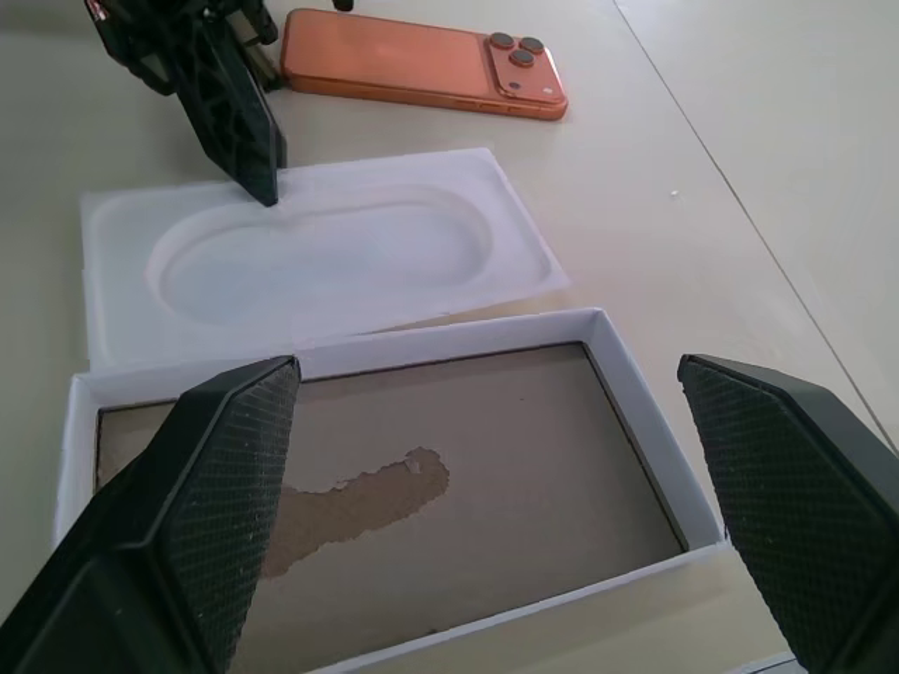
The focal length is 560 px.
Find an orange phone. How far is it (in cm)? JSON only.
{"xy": [335, 55], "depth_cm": 30.8}
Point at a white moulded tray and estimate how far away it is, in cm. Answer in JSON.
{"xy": [372, 245], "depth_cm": 24.2}
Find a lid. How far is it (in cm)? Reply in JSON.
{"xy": [804, 478], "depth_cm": 6.7}
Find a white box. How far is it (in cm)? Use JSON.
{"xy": [94, 392], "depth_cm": 17.7}
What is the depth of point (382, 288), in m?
0.228
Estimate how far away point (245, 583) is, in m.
0.073
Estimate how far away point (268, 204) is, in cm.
23.7
